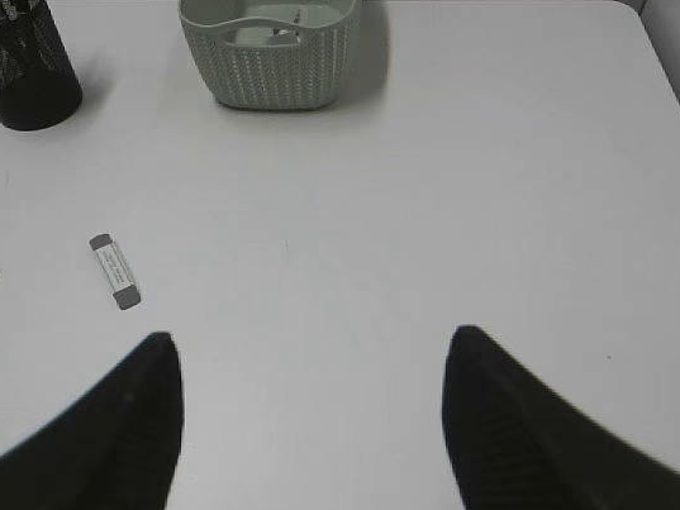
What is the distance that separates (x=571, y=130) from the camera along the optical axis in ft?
1.715

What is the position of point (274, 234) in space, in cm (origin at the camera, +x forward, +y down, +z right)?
(46.0, -1.5, -4.9)

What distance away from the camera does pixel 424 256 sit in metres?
0.445

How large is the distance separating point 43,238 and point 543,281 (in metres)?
0.364

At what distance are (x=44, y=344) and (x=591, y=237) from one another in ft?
1.258

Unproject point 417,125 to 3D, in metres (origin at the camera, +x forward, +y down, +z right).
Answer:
(0.532, -0.110, 0.066)

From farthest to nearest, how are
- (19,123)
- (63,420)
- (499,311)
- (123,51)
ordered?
(123,51) → (19,123) → (499,311) → (63,420)

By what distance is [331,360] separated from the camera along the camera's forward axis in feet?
1.293

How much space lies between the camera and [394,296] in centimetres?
42.3

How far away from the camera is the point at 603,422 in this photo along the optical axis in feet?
1.206

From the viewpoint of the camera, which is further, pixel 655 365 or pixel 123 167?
pixel 123 167

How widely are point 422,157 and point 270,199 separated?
12.9 cm

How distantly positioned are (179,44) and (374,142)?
240 millimetres

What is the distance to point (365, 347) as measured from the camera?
399mm

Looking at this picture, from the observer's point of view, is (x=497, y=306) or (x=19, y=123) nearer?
(x=497, y=306)

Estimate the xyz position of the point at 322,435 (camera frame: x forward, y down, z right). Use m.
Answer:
(0.363, 0.105, -0.010)

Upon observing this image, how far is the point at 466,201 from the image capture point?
0.476 meters

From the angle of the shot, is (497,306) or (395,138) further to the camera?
(395,138)

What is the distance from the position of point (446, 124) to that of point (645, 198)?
164 mm

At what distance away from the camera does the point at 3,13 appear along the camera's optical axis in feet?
1.674

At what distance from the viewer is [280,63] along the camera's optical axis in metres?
0.494

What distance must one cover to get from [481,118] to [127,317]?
1.085ft

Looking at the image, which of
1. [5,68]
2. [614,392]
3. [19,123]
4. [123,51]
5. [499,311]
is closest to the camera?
[614,392]
